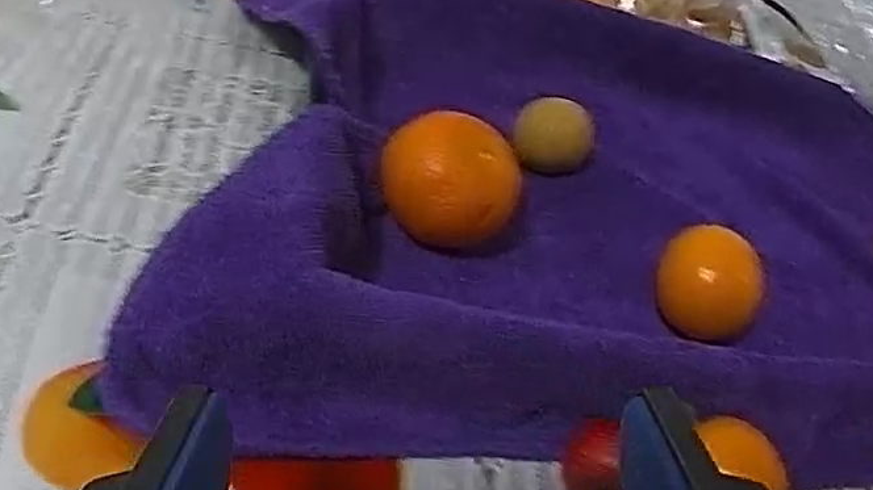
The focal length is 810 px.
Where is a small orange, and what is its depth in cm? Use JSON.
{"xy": [450, 170], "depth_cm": 22.0}
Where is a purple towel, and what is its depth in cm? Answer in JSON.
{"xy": [341, 336], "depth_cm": 16.3}
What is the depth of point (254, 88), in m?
0.284
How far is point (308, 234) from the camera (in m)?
0.172
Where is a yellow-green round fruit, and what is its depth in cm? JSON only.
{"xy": [552, 134], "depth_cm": 27.3}
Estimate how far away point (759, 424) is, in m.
0.186
